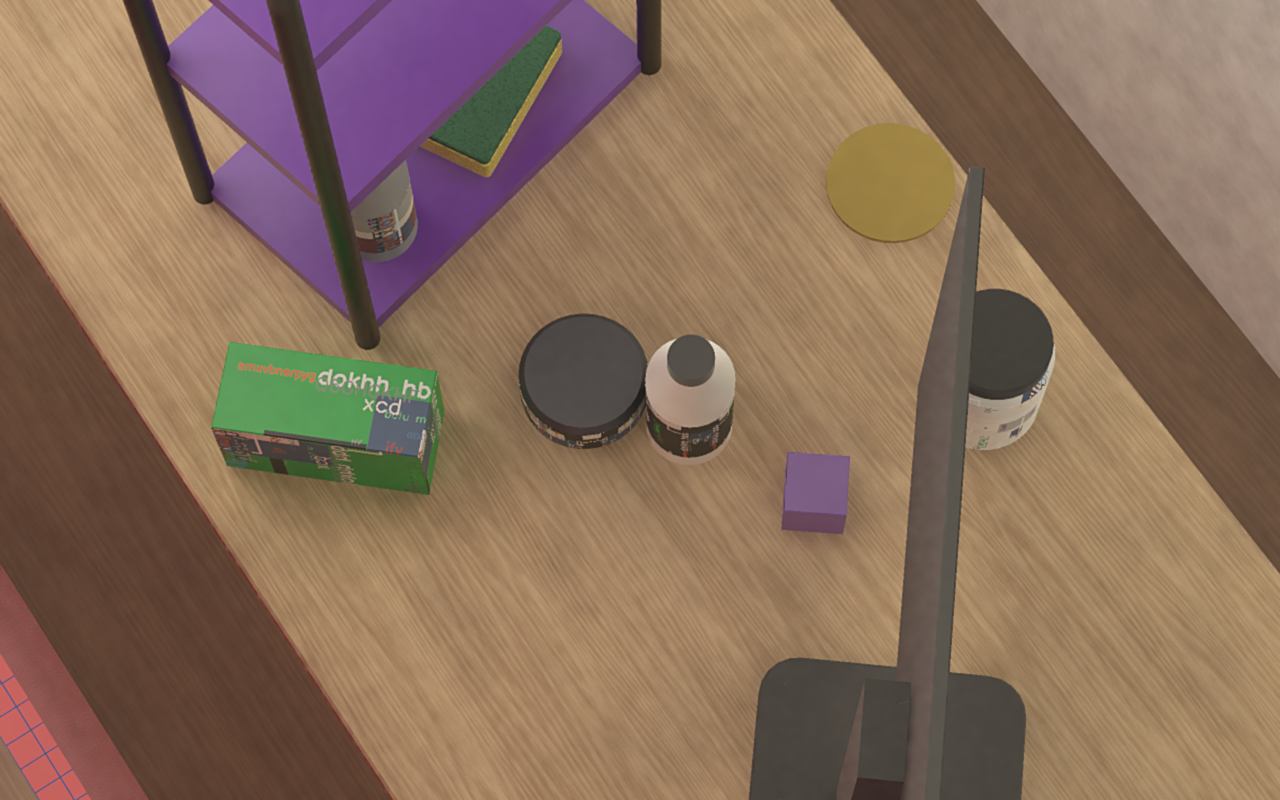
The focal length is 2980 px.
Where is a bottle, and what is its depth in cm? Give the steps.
Location: (689, 400)
Endpoints: (646, 399), (733, 399)
Size in pixels = 733 - 646 = 87 px
True size ≈ 5.5 cm
Depth = focal length * true size / size in pixels = 2980 * 5.5 / 87 = 188.4 cm
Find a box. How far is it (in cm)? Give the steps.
Location: (329, 418)
Endpoints: (216, 402), (439, 433)
Size in pixels = sqrt((439 - 216)^2 + (433 - 402)^2) = 225 px
True size ≈ 14.3 cm
Depth = focal length * true size / size in pixels = 2980 * 14.3 / 225 = 189.4 cm
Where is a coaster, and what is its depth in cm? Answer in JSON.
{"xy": [890, 183], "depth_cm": 201.8}
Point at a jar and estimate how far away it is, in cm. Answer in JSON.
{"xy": [1007, 368], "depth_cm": 186.3}
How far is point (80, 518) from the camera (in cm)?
259.2
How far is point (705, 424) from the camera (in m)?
1.884
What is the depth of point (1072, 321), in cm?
198.7
